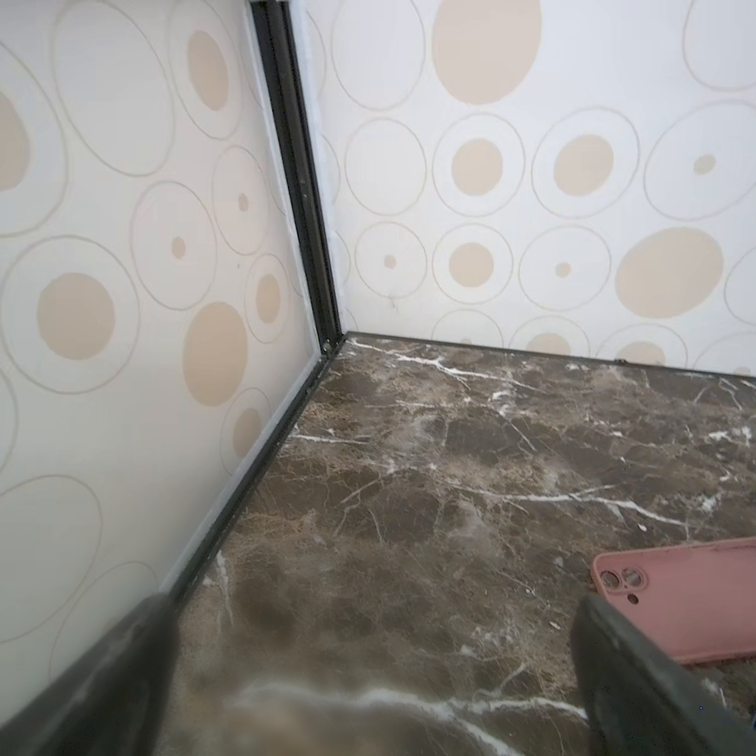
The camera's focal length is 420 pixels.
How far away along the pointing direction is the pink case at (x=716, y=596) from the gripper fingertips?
15.2cm.

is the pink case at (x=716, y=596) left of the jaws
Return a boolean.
False

